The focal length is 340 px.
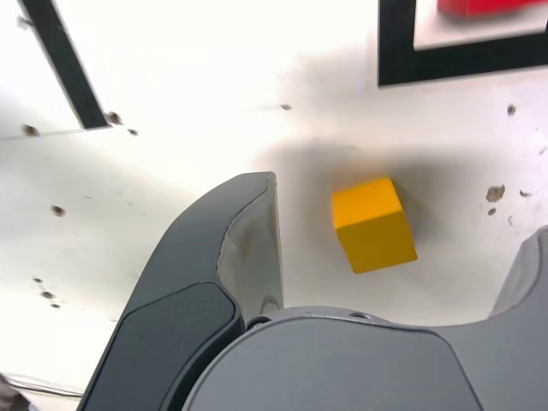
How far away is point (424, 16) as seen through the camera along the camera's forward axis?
165 millimetres

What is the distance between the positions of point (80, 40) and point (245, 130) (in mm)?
106

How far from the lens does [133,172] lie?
0.771 feet

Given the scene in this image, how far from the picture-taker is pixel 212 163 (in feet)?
0.735

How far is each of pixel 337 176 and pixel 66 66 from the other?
179mm

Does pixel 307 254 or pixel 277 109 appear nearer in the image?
pixel 277 109

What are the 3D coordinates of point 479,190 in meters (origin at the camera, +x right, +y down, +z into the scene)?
(0.134, -0.010, 0.215)

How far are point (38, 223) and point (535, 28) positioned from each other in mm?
355

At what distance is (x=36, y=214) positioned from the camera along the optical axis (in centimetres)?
26.7

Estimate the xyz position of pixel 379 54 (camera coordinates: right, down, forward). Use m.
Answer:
(0.058, -0.081, 0.176)

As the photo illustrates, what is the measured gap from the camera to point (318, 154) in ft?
0.697

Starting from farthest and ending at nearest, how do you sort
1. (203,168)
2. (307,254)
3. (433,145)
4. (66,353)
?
(66,353) > (307,254) > (203,168) > (433,145)

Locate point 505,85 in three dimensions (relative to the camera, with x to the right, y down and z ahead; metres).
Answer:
(0.126, -0.065, 0.178)

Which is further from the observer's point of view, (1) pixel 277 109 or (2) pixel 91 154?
(2) pixel 91 154

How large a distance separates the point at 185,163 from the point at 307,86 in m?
0.095

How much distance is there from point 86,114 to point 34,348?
328 millimetres

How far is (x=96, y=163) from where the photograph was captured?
23.4 centimetres

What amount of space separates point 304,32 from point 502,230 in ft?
0.617

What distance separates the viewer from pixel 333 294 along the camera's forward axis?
0.283 m

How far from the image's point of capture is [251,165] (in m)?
0.222

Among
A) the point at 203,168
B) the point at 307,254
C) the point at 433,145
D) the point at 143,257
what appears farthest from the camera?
the point at 143,257

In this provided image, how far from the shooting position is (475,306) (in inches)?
10.78

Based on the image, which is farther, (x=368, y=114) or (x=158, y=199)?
(x=158, y=199)
